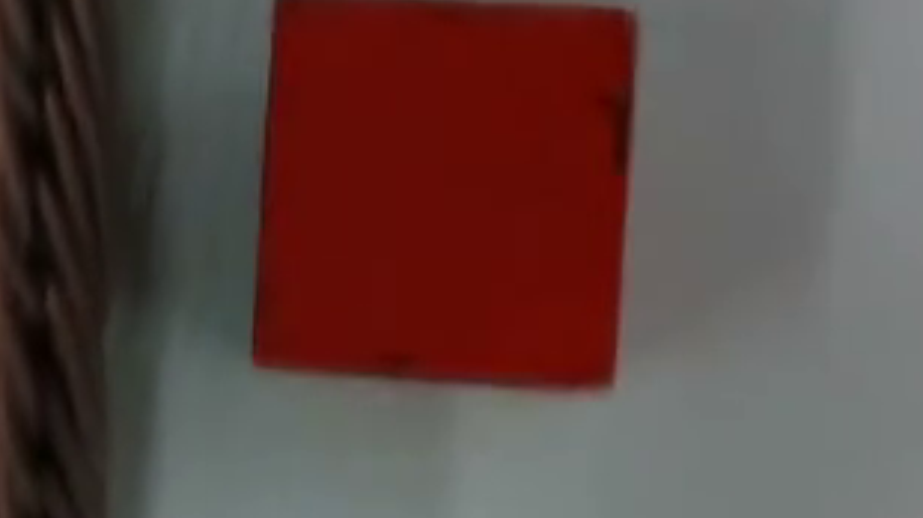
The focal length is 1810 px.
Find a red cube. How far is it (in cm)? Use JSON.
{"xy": [448, 150], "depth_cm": 23.7}
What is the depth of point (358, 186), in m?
0.239
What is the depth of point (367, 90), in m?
0.239
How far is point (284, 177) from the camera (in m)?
0.241
